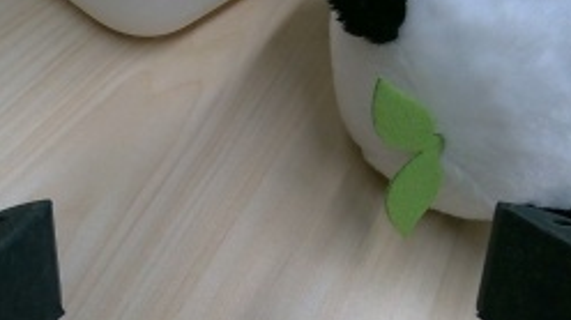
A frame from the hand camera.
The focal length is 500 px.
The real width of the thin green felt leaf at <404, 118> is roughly 1.5cm.
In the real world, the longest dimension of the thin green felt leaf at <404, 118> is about 2.2cm.
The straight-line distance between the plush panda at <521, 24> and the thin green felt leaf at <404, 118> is 4.1cm.
